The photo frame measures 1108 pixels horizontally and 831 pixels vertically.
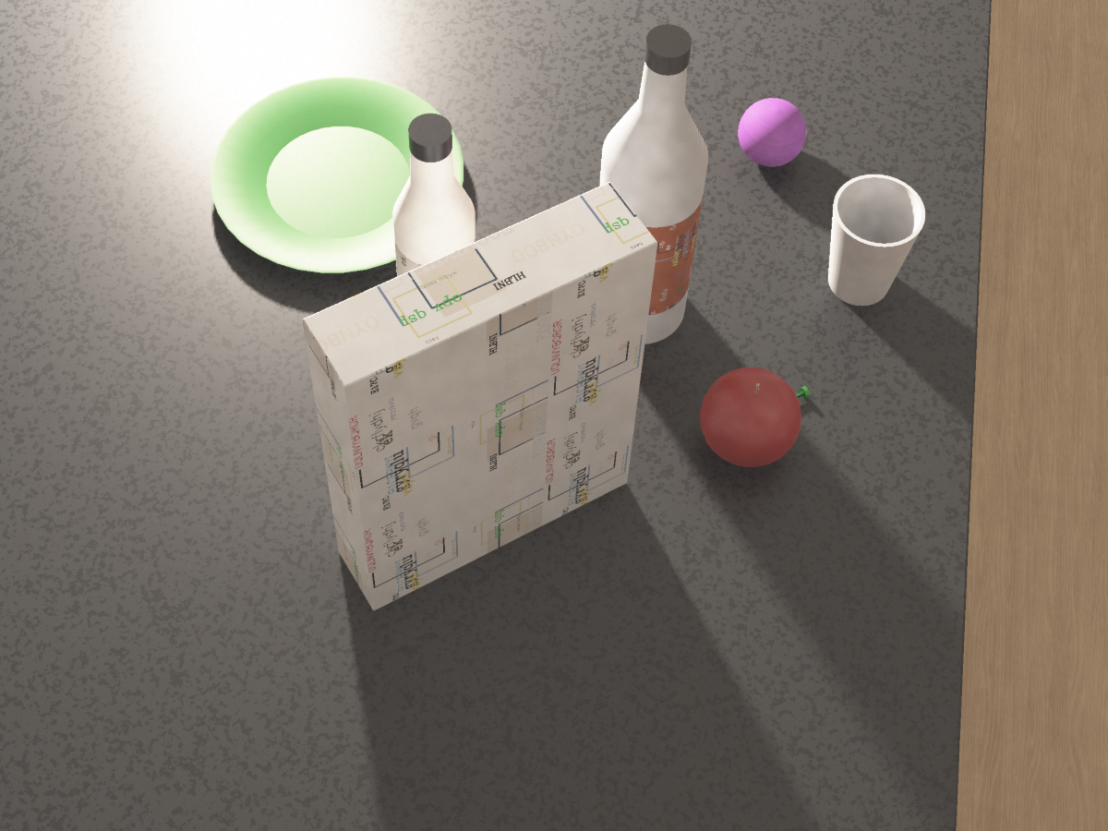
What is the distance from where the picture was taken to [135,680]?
49.59 inches

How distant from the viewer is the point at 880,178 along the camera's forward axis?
140.1 centimetres

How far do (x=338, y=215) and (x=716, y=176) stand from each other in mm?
319

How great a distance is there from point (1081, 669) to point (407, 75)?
1109 mm

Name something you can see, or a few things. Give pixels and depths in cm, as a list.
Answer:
- box [482, 391]: 113.0 cm
- cup [875, 222]: 143.7 cm

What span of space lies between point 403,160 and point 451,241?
237 millimetres

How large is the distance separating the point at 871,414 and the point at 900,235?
0.484 feet

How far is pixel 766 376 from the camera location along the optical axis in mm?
1331

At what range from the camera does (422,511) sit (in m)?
1.212

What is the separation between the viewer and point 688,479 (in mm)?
1358

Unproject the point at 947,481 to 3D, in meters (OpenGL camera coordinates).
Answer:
(0.299, -0.050, -1.364)

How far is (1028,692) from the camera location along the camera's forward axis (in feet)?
6.906

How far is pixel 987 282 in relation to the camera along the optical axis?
2.420m

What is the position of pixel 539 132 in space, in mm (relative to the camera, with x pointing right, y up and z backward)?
(-12, 242, -1535)

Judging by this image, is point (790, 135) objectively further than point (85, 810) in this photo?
Yes

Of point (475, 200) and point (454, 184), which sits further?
point (475, 200)

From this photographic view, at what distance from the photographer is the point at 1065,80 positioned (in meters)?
2.617

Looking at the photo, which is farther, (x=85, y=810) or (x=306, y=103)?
(x=306, y=103)
